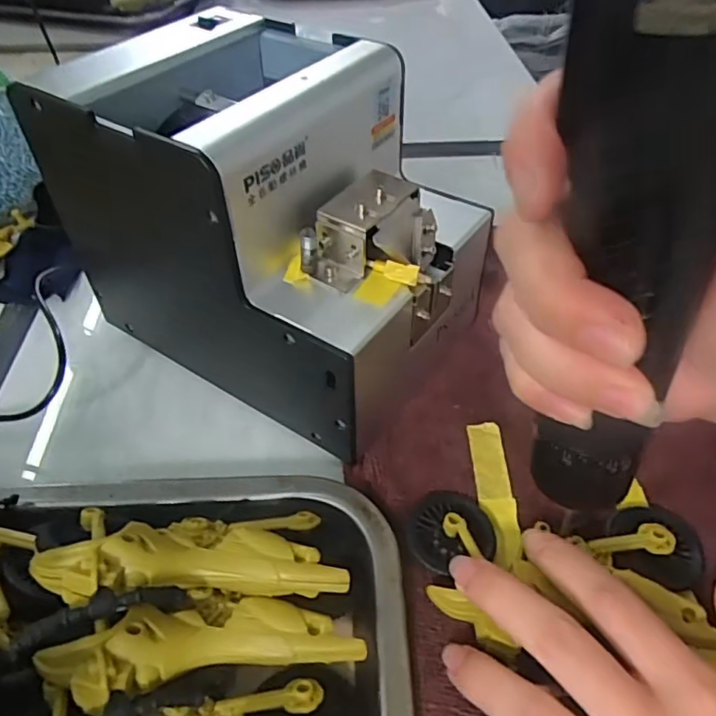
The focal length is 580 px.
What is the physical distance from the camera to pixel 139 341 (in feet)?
1.109

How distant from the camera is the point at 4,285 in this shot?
14.87 inches

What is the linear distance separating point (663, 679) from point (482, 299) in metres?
0.212

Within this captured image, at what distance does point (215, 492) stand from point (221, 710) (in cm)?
8.7

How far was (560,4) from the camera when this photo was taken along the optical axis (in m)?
1.413

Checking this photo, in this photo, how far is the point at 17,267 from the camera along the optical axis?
38.1cm

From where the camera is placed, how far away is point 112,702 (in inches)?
7.09

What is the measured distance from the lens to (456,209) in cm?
30.2

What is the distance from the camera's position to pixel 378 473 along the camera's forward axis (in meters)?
0.267

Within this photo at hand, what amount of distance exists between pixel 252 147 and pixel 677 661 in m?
0.225

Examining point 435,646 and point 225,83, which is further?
point 225,83

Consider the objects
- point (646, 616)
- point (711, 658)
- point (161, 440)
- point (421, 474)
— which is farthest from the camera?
point (161, 440)

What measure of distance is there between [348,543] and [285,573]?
0.048 m

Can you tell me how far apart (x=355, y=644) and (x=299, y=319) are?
0.122 m

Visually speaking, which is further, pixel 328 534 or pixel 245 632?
pixel 328 534

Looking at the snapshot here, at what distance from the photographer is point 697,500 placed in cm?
26.1

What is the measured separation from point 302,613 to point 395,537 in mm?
54

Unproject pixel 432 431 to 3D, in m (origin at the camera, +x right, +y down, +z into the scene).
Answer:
(0.037, 0.036, 0.285)

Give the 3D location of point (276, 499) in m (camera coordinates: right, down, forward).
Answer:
(-0.036, 0.062, 0.255)

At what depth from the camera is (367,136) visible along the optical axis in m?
0.275

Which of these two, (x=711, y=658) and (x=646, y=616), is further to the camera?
(x=711, y=658)

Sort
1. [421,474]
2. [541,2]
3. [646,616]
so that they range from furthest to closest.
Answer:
1. [541,2]
2. [421,474]
3. [646,616]

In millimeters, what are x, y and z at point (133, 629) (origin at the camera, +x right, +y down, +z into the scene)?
(-75, 91, 197)
